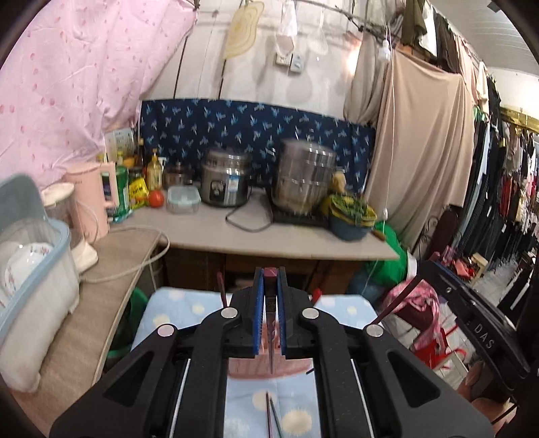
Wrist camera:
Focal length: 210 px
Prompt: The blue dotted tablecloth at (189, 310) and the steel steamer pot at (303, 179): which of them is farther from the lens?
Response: the steel steamer pot

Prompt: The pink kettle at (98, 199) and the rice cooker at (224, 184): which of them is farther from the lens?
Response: the rice cooker

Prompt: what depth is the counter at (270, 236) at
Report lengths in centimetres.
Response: 82.6 cm

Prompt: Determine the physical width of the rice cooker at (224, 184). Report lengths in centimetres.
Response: 22.2 cm

